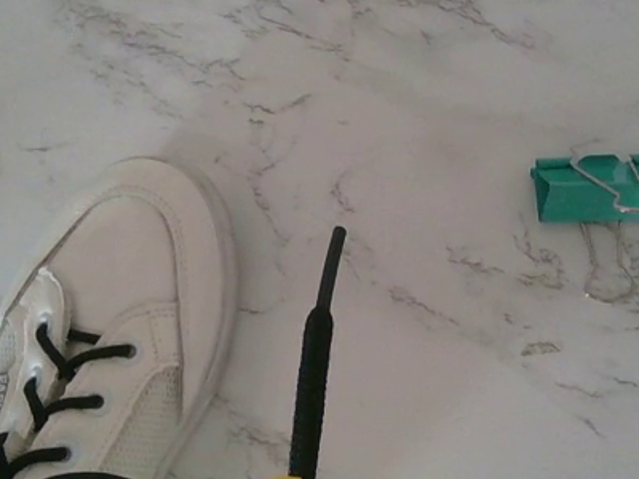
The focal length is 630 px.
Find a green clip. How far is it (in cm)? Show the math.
Position in the image: (603, 187)
Edge pixels: (608, 155), (610, 220)
Size in pixels = sqrt((610 - 608)**2 + (220 - 155)**2) = 65 px
Physical size ~ 2.7 cm
Depth = focal length * physical size / size in pixels = 630 * 2.7 / 65 = 26.2 cm
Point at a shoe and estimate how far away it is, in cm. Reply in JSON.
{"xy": [98, 372], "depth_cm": 20.7}
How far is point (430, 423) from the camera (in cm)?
24.6
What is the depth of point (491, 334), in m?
0.251
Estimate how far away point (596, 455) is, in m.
0.236
